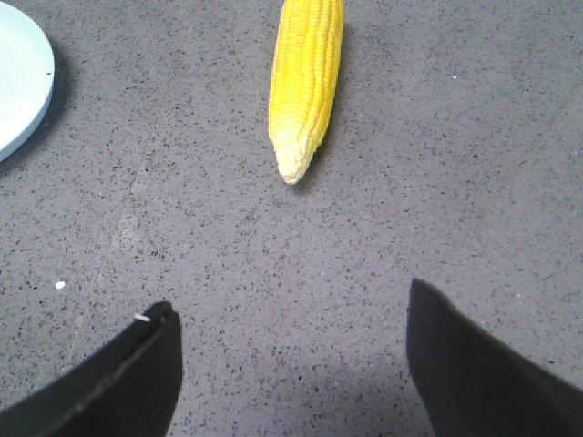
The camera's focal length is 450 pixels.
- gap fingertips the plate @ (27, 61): 35.5 centimetres
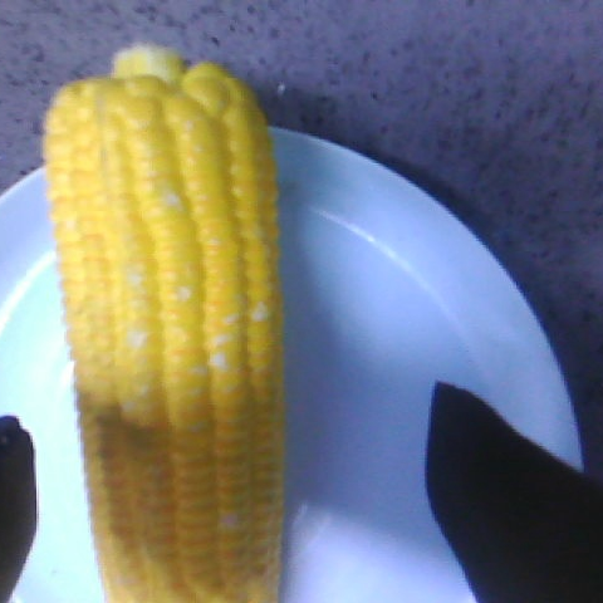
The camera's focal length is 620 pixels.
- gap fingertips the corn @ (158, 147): 6.1 centimetres
